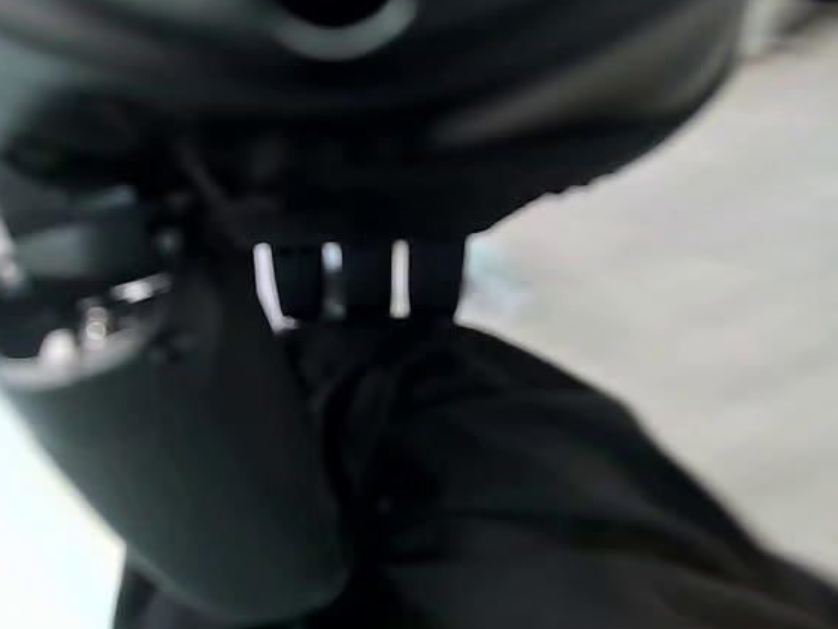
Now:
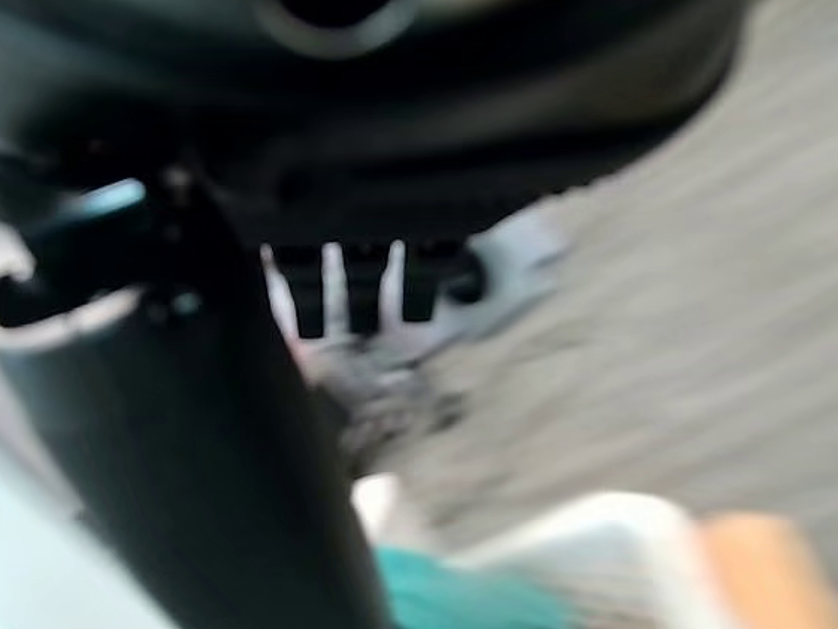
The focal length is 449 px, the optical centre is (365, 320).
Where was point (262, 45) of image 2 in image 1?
on the gripper
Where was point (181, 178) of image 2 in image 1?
on the gripper
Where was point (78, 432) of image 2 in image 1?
on the gripper
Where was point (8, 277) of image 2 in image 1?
on the gripper
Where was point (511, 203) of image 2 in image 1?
on the gripper
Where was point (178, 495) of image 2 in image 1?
on the gripper
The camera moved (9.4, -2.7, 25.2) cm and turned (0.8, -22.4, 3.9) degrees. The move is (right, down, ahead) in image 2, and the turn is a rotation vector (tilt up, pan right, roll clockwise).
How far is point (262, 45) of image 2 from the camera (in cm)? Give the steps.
In image 1: it moves with the camera, so can't triangulate
Estimated depth ~ 4.4 cm
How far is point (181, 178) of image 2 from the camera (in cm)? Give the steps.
In image 1: it moves with the camera, so can't triangulate
Estimated depth ~ 5.7 cm
